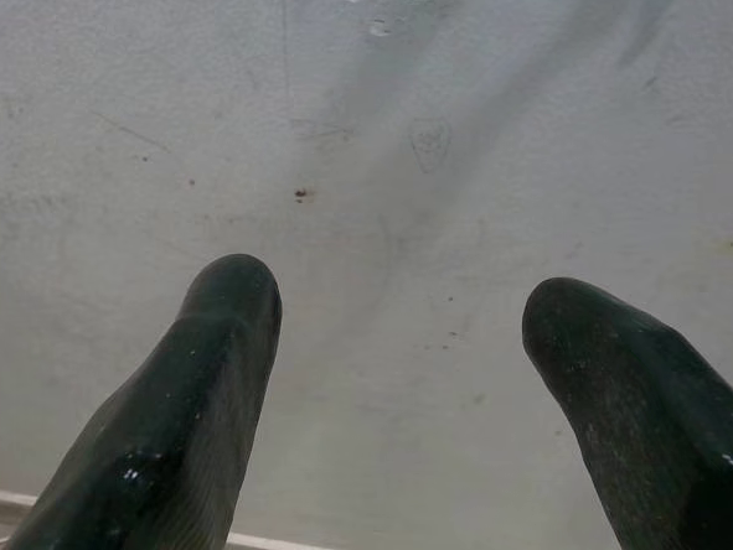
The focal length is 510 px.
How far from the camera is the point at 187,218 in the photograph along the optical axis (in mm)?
452

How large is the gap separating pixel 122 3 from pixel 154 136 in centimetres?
9.7

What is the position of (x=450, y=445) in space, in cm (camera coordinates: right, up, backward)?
(9.4, -19.0, -56.0)

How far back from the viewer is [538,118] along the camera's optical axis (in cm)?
35.2

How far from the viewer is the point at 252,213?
43.8cm

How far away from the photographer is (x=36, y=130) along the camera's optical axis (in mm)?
427

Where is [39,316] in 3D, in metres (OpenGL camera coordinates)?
(-0.357, -0.045, -0.557)

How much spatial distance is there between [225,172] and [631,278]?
1.139ft

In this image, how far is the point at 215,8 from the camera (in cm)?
34.7

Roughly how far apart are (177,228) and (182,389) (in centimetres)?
42.7

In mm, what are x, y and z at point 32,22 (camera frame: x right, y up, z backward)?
(-246, 186, -376)

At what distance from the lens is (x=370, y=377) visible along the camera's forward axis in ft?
1.714

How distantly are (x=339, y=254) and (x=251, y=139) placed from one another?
12.1 cm

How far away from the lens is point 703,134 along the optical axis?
339mm

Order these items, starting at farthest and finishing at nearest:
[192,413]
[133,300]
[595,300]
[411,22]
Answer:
[133,300] → [411,22] → [595,300] → [192,413]

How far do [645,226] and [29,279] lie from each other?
584 mm

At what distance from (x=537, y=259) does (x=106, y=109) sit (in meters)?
0.370

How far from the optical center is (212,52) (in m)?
0.365

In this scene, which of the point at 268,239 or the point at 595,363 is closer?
the point at 595,363

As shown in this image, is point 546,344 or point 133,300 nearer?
point 546,344

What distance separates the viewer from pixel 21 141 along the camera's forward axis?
0.436 m

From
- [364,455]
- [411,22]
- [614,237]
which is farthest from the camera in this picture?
[364,455]

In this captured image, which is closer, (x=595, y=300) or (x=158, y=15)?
(x=595, y=300)
